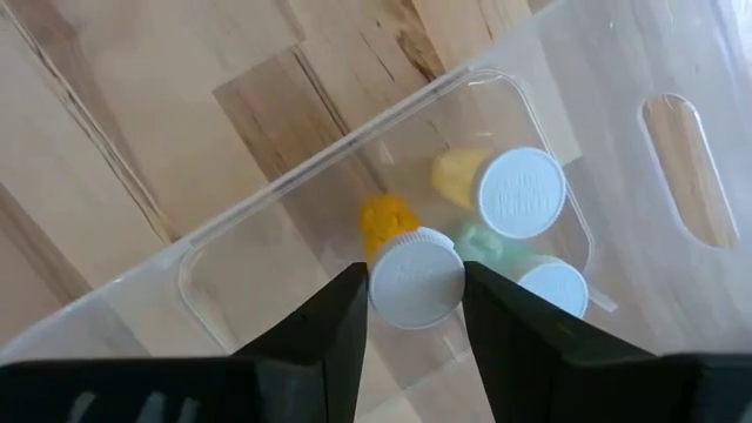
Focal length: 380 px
- State the lateral offset of the white-capped orange bottle at (404,264) with respect to the gripper tips.
- 5 mm to the left
- How far should the fingers shift up or down, in the wrist frame, to be in line with the white-capped orange bottle at (404,264)?
- 7 mm up
